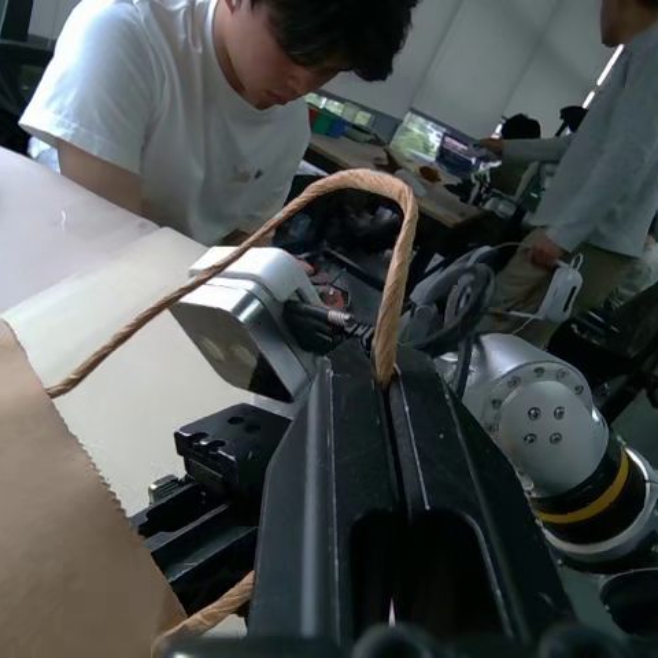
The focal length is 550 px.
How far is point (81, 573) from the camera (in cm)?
10.5
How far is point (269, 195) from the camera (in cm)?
86.9
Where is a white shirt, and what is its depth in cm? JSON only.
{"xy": [136, 92], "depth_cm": 65.5}
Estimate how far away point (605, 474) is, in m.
0.250
